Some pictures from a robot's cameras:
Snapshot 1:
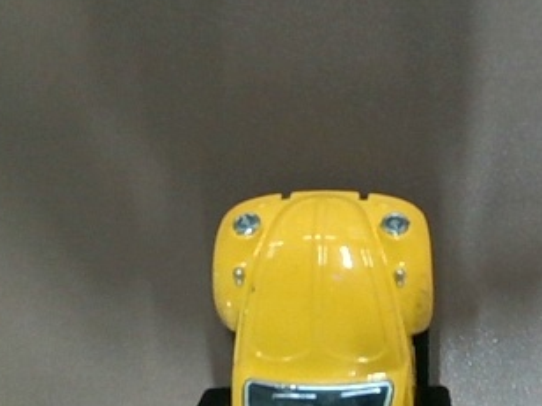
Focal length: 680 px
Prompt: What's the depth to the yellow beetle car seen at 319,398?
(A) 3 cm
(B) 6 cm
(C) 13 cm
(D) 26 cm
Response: (C)

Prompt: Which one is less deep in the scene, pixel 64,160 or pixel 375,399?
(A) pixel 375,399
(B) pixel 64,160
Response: (A)

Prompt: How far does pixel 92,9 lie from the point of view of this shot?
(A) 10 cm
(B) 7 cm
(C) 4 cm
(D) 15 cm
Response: (D)

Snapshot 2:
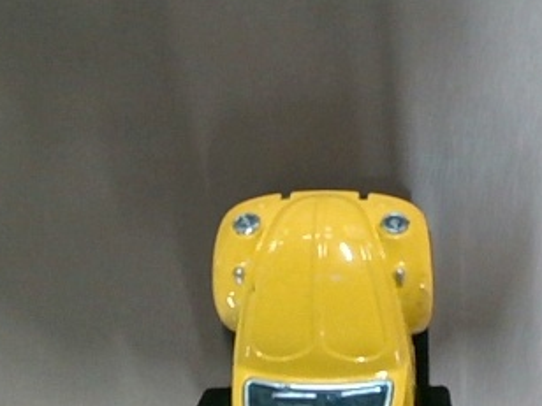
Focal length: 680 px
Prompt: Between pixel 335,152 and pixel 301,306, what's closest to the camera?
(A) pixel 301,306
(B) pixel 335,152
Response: (A)

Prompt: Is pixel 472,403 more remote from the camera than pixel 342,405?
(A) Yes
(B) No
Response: (A)

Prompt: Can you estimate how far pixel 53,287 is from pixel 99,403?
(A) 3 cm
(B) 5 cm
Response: (A)

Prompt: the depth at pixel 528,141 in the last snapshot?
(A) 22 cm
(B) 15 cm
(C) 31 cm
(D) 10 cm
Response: (B)

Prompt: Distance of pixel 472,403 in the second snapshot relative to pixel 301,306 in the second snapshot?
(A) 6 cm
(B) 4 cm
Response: (A)

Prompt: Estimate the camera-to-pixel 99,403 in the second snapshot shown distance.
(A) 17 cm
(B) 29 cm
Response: (A)

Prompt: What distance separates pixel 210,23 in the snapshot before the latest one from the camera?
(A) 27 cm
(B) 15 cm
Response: (B)

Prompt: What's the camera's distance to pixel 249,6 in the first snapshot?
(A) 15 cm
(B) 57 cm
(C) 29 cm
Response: (A)

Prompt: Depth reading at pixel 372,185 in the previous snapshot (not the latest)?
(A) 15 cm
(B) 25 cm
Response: (A)

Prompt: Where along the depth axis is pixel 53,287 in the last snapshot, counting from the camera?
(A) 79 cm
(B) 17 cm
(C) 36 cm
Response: (B)

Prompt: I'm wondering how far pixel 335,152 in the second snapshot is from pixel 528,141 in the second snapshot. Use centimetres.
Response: 4 cm

